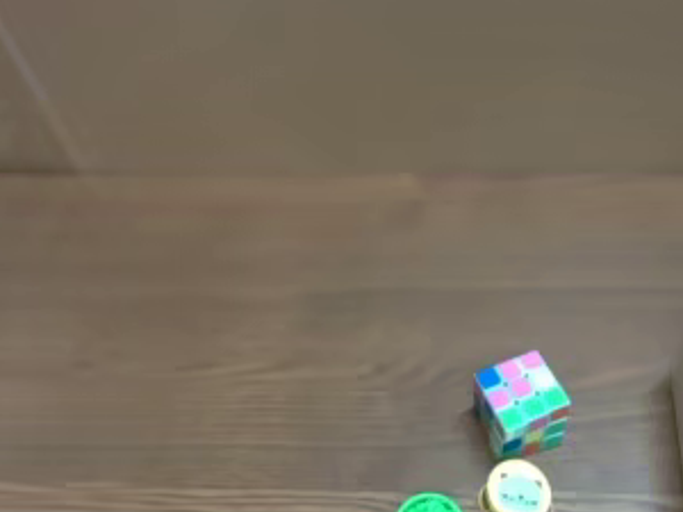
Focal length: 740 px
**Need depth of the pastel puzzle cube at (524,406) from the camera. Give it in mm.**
About 556 millimeters

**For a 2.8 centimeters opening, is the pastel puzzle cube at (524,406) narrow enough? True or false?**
False

